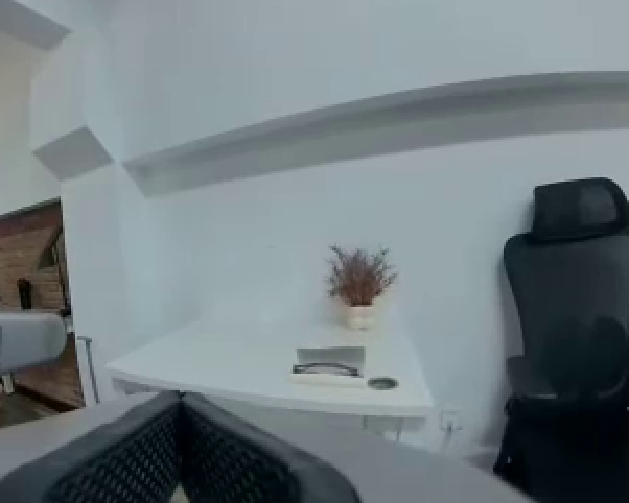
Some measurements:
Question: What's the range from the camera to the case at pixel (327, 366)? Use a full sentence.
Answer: The case at pixel (327, 366) has a depth from the camera of 717 millimeters.

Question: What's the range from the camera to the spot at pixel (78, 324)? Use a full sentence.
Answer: The spot at pixel (78, 324) has a depth from the camera of 1171 millimeters.

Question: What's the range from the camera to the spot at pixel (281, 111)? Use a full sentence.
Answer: The spot at pixel (281, 111) has a depth from the camera of 1010 millimeters.

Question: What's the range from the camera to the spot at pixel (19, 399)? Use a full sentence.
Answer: The spot at pixel (19, 399) has a depth from the camera of 1486 millimeters.

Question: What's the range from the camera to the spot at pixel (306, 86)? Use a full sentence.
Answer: The spot at pixel (306, 86) has a depth from the camera of 993 millimeters.

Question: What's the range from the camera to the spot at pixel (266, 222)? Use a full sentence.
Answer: The spot at pixel (266, 222) has a depth from the camera of 1203 millimeters.

